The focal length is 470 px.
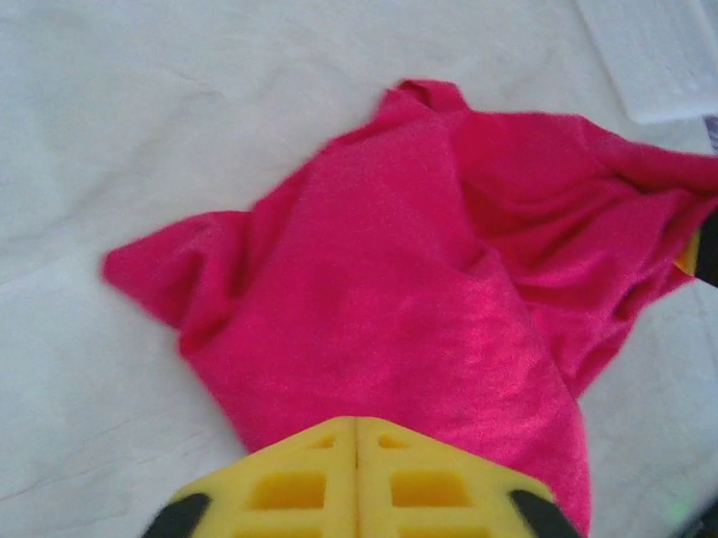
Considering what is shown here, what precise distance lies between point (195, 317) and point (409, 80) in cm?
23.6

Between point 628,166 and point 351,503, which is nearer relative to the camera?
point 351,503

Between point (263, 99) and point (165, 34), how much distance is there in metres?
0.07

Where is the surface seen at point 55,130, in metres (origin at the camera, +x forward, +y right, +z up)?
(0.244, -0.161, 0.073)

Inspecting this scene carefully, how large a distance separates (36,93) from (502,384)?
28.7 centimetres

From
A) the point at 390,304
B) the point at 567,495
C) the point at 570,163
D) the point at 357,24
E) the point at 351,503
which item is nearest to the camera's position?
the point at 351,503

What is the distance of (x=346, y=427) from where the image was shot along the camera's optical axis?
8.4 centimetres

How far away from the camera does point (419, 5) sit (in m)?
0.38

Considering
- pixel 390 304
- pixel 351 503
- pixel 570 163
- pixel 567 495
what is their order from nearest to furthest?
pixel 351 503 → pixel 390 304 → pixel 567 495 → pixel 570 163

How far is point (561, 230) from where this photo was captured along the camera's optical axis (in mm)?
292

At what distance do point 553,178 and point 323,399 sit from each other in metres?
0.20

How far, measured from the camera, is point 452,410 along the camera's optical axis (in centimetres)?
23.3

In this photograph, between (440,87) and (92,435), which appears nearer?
(92,435)

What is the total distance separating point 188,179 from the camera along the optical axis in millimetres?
272

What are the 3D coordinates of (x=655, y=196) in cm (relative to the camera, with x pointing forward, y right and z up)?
(27.3, 17.3, 4.2)

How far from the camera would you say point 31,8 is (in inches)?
9.71

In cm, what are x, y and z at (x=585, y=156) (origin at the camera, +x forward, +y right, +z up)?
(30.2, 14.6, 7.3)

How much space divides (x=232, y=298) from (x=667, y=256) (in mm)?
250

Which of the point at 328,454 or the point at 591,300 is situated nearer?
the point at 328,454

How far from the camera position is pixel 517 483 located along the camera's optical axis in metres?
0.07

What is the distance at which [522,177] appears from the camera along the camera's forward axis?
0.31m

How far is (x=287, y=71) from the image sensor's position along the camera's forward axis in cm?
31.3

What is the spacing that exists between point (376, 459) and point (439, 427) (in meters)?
0.17
